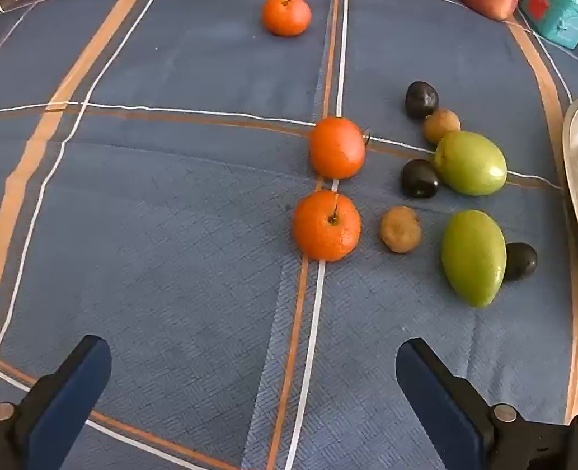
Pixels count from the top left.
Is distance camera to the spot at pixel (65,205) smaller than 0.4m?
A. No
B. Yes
B
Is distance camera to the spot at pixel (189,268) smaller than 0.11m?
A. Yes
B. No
B
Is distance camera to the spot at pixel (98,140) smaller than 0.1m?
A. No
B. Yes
A
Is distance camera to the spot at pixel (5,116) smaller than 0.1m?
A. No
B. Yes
A
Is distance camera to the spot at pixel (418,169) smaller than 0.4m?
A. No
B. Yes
B
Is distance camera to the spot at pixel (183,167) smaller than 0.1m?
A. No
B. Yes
A
